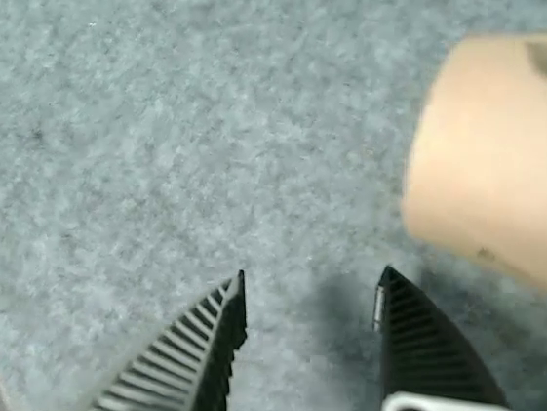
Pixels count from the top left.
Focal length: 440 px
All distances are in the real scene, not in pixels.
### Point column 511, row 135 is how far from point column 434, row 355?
4.7 centimetres

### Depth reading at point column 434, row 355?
9.0 centimetres

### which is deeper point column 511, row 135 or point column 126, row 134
Point column 126, row 134

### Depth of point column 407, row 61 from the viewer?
15.4 centimetres

